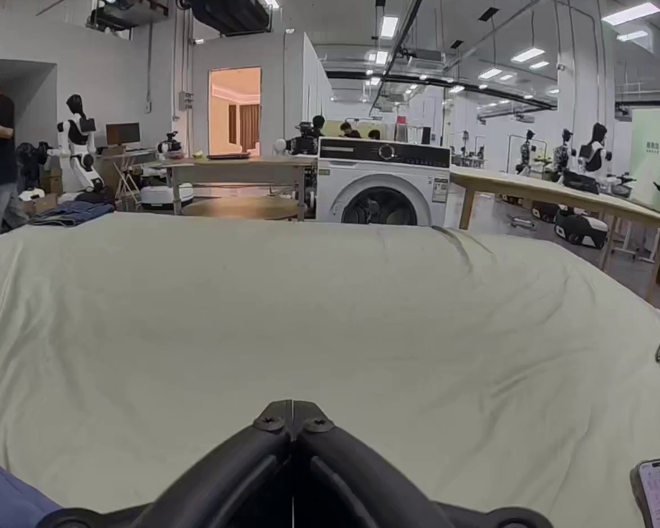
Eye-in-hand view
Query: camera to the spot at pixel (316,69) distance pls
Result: about 6.62 meters
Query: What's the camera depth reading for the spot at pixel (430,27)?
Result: about 6.84 meters
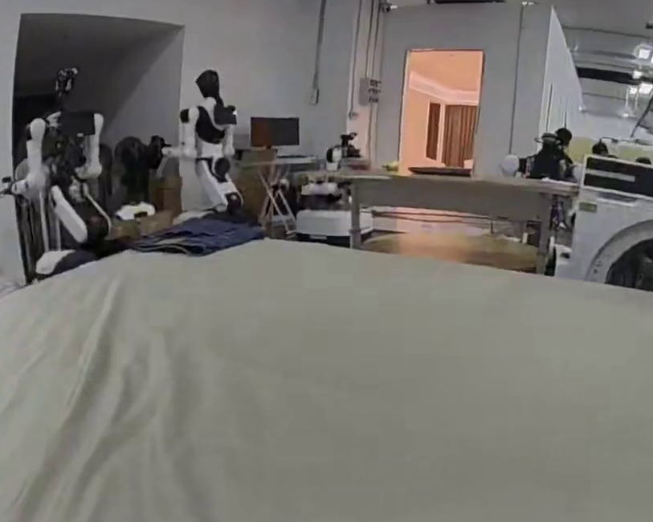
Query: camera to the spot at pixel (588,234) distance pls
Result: about 1.16 meters
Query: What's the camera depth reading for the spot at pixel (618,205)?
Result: about 1.09 meters
